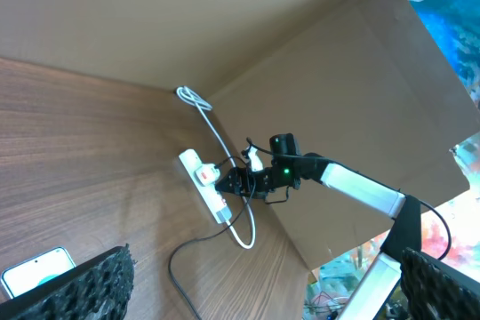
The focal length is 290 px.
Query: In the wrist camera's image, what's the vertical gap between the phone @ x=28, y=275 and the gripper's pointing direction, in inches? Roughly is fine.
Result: 7 inches down.
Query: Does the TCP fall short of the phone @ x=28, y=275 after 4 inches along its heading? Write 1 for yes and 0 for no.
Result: 1
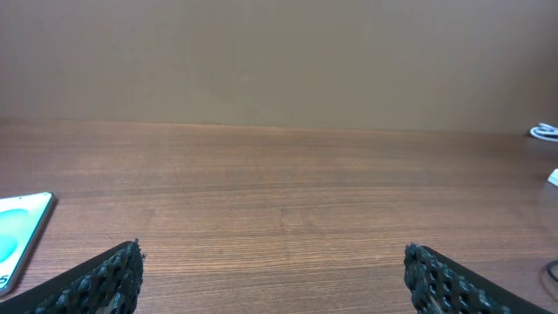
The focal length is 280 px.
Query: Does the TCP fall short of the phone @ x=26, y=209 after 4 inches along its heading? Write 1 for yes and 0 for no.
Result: 1
